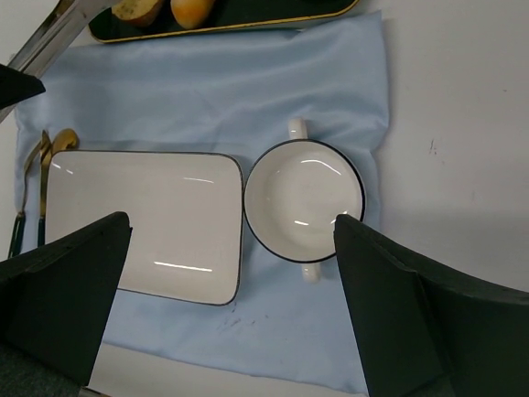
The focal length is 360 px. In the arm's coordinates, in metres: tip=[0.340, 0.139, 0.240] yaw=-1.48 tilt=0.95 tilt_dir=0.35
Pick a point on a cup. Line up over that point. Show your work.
Cup: pixel (302, 182)
Going straight down, the gripper lands at: (312, 202)
Offset right in the image ≈ -0.009 m
Offset up in the image ≈ 0.019 m
Image right, in the arm's axes = (cos(yaw), sin(yaw)) = (cos(-1.48), sin(-1.48)) = (0.091, -0.996)
Image up, in the arm's axes = (-sin(yaw), cos(yaw)) = (0.996, 0.091)
Move = offset right * image right + offset up * image up = -0.009 * (0.091, -0.996) + 0.019 * (0.996, 0.091) = (0.018, 0.011) m
New position = tip + move = (0.340, 0.139) + (0.018, 0.011) = (0.358, 0.150) m
Length of the move = sqrt(0.018^2 + 0.011^2) = 0.021 m
Lined up already (within 0.02 m)? 0.021 >= 0.02, so no
